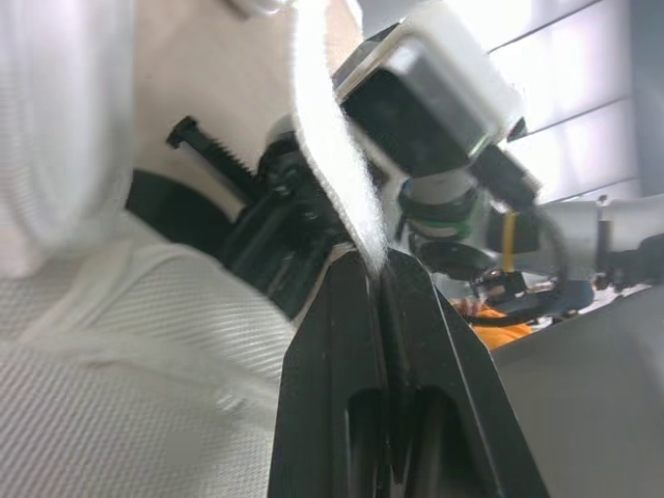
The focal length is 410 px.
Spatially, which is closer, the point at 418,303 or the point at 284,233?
the point at 418,303

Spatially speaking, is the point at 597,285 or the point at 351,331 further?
the point at 597,285

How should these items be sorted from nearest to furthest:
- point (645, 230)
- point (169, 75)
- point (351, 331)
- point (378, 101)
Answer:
point (351, 331) → point (378, 101) → point (169, 75) → point (645, 230)

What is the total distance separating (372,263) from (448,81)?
6.4cm

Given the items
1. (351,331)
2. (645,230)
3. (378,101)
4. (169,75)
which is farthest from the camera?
(645,230)

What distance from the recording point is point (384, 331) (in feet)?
0.225

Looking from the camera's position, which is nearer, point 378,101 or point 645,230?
point 378,101

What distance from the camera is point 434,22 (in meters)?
0.110

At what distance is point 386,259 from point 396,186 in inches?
3.27

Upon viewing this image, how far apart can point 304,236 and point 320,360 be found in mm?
96

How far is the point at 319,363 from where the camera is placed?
0.061 meters

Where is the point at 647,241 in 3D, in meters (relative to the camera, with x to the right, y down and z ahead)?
(0.238, -0.003, 0.310)

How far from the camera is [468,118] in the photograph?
11.6 cm

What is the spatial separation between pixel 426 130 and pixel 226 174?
0.258 feet

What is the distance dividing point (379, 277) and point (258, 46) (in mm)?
320

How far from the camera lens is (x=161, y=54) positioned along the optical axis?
224 millimetres

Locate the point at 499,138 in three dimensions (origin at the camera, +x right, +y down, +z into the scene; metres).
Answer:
(0.051, -0.033, 0.127)

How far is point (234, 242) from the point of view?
15.0cm

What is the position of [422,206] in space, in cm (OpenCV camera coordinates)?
(6.2, -2.7, 29.1)

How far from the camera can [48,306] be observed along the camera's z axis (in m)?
0.107

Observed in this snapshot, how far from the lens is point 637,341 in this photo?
11.15 inches

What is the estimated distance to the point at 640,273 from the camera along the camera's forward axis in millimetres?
311
